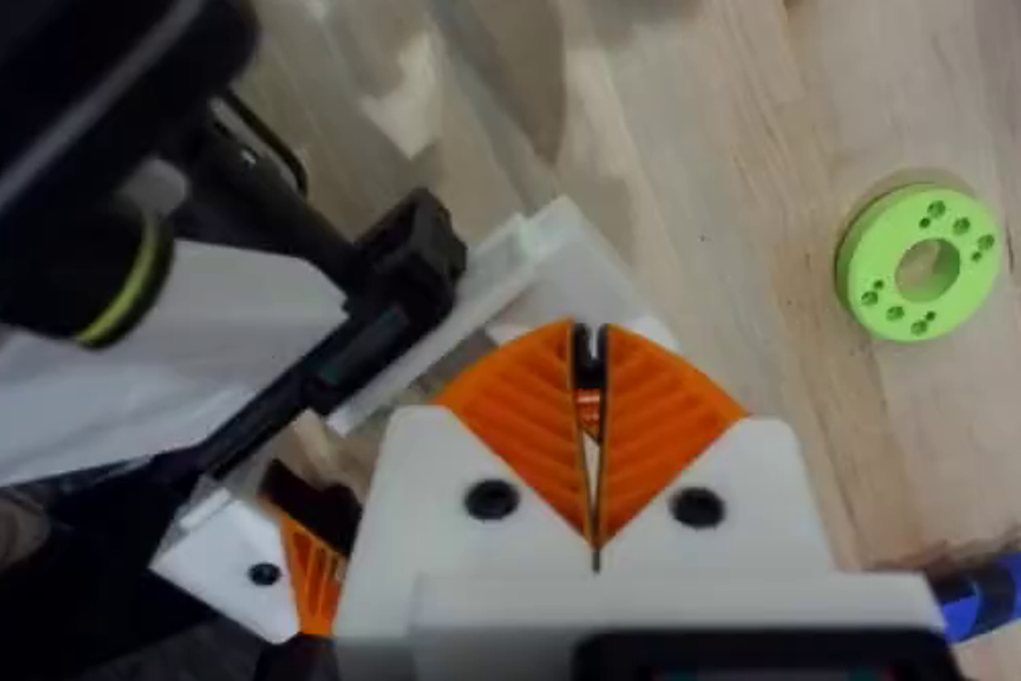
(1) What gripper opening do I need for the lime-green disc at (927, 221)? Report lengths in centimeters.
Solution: 8.6 centimetres
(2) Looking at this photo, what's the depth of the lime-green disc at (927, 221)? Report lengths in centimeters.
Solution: 39.6 centimetres
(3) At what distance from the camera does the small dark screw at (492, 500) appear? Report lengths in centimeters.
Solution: 11.5 centimetres
